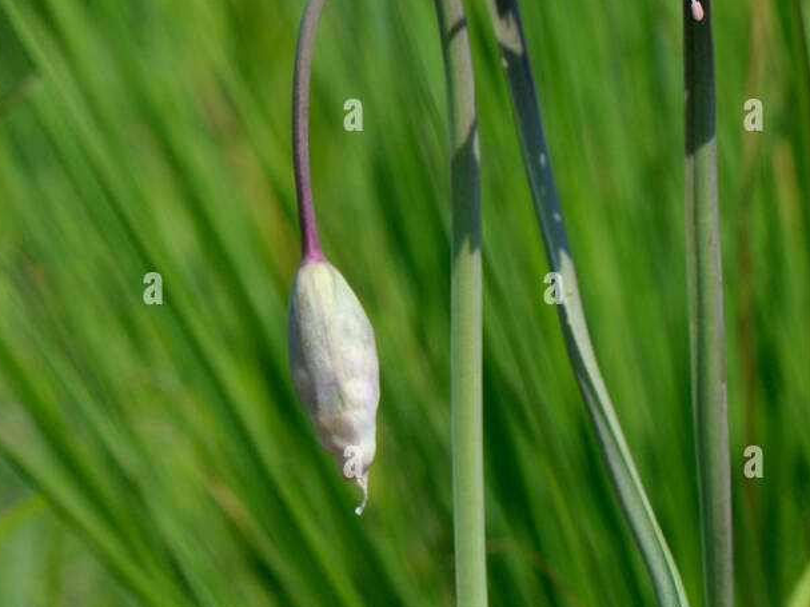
### The drooping unopened bud at (335, 367), length end to end?
3.0 cm

### Camera-to-drooping unopened bud at (335, 367) range?
29.4 cm

### How wide does the drooping unopened bud at (335, 367) measure?
1.0 cm

